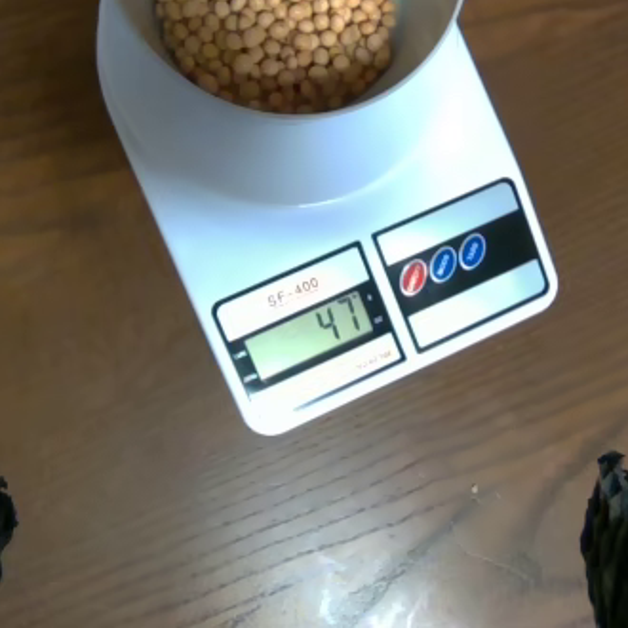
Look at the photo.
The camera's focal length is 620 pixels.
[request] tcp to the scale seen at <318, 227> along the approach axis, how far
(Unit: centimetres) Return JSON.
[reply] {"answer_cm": 17.0}
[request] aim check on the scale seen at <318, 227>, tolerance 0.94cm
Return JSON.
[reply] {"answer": false}
